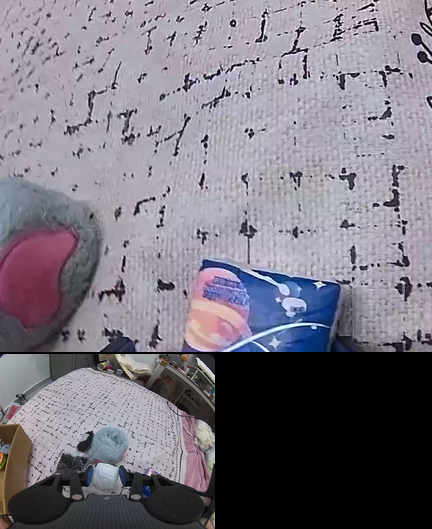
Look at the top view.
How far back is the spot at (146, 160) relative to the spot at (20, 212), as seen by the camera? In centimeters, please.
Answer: 3.7cm
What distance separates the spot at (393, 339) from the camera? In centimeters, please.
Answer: 13.7cm
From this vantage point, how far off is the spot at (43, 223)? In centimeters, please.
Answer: 19.8cm
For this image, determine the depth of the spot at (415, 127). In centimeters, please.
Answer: 16.5cm
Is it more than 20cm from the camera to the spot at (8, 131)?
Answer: Yes
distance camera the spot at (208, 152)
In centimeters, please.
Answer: 20.2cm
